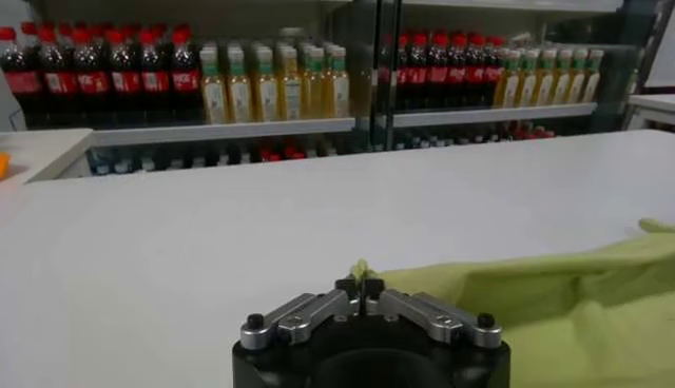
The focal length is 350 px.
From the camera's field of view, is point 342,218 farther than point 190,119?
No

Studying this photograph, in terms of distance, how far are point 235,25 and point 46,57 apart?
1.799ft

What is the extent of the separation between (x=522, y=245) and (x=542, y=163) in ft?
0.906

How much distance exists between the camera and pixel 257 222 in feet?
1.231

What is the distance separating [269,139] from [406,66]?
1.599 ft

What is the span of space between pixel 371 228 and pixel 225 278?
0.516ft

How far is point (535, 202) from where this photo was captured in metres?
0.435

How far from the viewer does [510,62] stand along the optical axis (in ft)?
3.817

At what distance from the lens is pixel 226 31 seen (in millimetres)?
1153

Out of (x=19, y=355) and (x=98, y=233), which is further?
(x=98, y=233)

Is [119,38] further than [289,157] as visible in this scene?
No

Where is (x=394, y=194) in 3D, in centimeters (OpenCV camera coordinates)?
(7.3, -0.6, 44.3)

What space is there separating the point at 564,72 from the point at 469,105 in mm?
386

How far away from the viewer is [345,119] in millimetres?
1041

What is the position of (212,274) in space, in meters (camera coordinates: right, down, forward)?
(-0.107, 0.065, 0.297)

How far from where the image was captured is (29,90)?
0.810 metres

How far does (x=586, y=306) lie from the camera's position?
0.252m

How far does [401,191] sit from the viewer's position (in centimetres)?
45.3

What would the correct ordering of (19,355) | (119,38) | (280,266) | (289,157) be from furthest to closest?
(289,157), (119,38), (280,266), (19,355)

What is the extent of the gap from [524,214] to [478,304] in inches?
7.80

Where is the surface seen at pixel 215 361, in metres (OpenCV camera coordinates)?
(-0.078, 0.104, 0.222)

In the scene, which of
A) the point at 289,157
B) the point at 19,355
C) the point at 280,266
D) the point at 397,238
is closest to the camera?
the point at 19,355

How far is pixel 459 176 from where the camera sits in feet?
1.647
